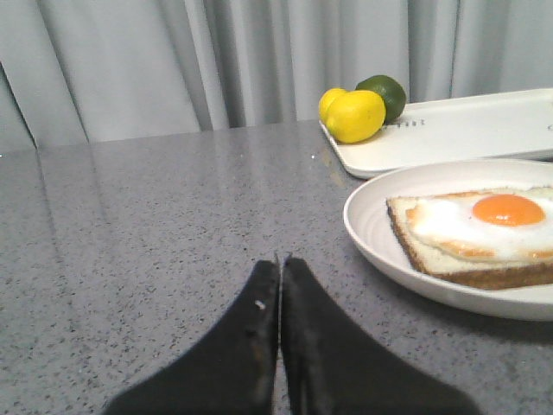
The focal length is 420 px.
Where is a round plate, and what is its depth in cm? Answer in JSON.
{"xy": [365, 215], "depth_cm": 32.5}
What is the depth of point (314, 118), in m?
0.717
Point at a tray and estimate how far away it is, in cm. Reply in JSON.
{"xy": [505, 124], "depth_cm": 54.5}
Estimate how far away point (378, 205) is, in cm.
34.1
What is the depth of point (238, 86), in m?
0.714
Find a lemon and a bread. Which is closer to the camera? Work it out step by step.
Lemon: at (356, 114), depth ≈ 51.4 cm
Bread: at (429, 259), depth ≈ 25.2 cm
Comparison: 25.2 < 51.4
Closer to the camera: bread
